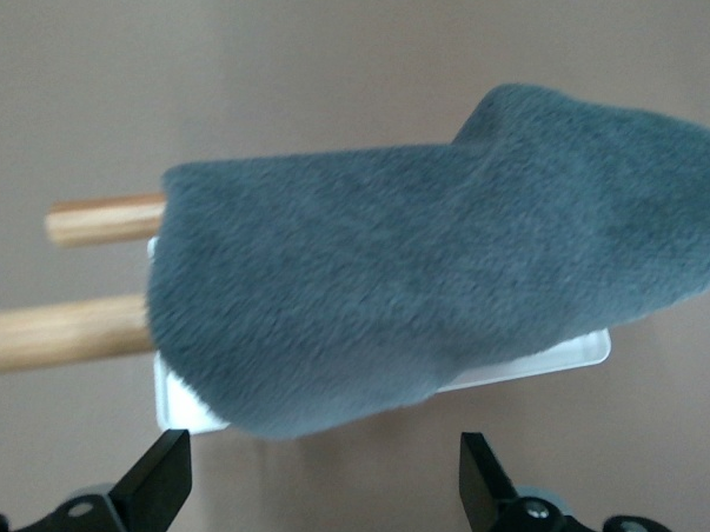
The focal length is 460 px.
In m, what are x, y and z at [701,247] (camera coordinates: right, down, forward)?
(0.094, -0.005, 0.122)

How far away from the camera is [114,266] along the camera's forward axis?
238 mm

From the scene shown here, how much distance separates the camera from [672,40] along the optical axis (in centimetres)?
31.2

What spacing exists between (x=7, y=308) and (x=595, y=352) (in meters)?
0.307

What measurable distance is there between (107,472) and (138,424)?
0.025m

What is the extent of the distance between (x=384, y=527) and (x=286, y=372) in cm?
15.1

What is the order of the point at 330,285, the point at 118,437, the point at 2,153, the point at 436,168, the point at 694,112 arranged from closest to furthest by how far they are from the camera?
the point at 330,285 → the point at 436,168 → the point at 118,437 → the point at 2,153 → the point at 694,112

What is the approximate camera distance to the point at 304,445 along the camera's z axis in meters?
0.224

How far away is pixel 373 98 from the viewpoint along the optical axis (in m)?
0.278

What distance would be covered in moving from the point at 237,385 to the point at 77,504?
0.044 meters

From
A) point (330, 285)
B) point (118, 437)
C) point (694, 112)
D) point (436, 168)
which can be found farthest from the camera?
point (694, 112)

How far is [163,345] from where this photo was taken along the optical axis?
0.104 meters

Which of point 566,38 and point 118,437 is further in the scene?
point 566,38

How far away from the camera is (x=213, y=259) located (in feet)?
0.358

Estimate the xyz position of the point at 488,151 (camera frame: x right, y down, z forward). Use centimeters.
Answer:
(3.9, -3.4, 13.5)

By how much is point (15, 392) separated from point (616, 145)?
0.900 feet

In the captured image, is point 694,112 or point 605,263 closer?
point 605,263

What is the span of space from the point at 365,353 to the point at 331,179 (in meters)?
0.050

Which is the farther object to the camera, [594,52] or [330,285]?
[594,52]

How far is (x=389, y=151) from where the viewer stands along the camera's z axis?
0.140 meters

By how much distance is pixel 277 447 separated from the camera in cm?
22.2

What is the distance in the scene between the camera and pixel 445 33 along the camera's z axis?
29.6 centimetres

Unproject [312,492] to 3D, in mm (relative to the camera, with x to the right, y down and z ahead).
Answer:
(-21, 109, 219)
